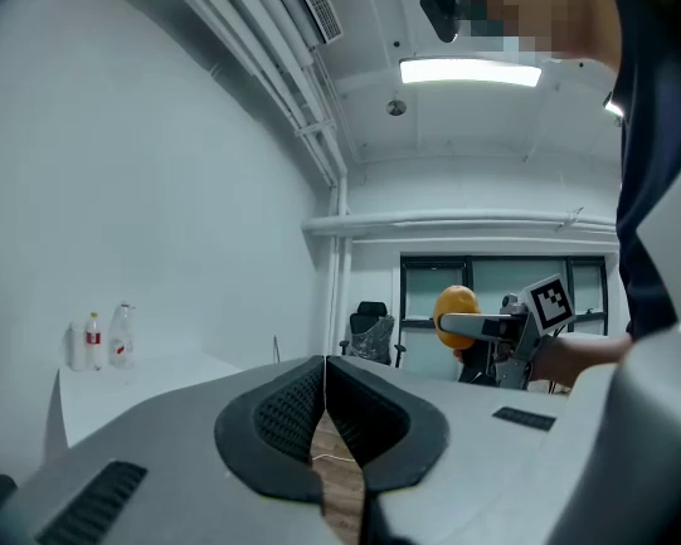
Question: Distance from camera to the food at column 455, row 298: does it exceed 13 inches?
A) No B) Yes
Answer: A)

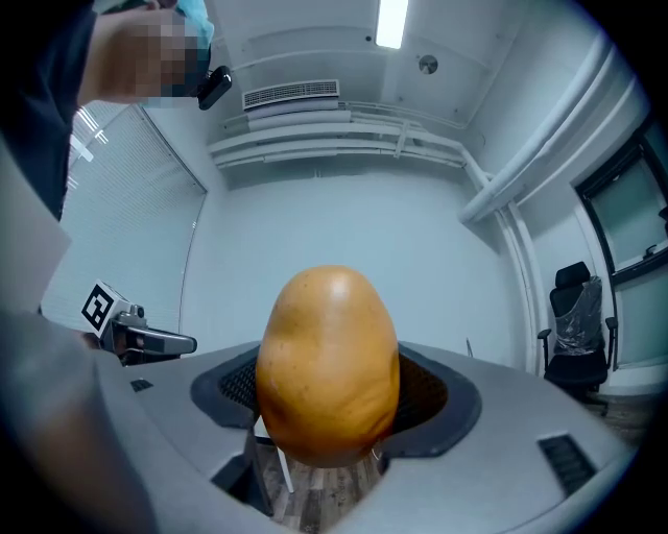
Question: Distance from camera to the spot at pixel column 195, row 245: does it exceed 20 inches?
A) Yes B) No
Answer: A)

